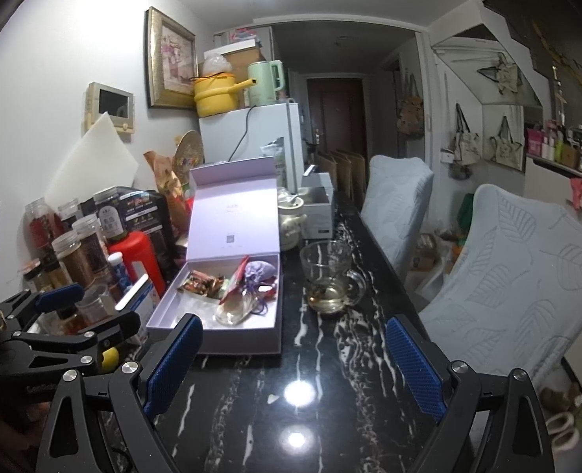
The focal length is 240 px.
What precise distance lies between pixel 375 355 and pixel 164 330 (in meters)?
0.330

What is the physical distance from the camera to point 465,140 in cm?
153.2

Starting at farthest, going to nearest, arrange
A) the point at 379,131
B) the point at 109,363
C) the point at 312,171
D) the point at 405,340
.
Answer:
the point at 379,131, the point at 312,171, the point at 109,363, the point at 405,340

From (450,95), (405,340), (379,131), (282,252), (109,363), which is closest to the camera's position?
(405,340)

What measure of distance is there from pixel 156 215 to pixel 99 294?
0.843 ft

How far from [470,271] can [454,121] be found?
177.0 cm

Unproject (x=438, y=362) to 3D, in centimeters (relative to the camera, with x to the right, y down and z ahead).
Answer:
(6.0, 5.0, 7.5)

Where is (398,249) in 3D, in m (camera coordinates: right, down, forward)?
(0.341, 0.038, 0.714)

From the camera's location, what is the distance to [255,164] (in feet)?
1.946

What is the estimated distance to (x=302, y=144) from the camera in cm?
113.9

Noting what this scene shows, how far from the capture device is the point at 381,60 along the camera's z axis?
7.827 feet

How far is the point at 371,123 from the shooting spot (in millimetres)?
3472

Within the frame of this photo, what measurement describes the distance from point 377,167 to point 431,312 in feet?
2.073

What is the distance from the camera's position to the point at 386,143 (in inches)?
123.47

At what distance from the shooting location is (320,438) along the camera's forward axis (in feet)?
0.690

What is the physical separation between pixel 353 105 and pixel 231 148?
3.162 m

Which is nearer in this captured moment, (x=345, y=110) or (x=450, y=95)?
(x=450, y=95)

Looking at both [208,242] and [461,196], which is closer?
[208,242]

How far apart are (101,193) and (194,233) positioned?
249 millimetres

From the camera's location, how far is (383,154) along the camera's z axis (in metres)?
3.296

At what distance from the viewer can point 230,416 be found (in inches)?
9.64

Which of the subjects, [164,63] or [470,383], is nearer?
[470,383]

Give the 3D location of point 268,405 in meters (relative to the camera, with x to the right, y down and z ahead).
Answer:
(-0.031, 0.220, 0.261)
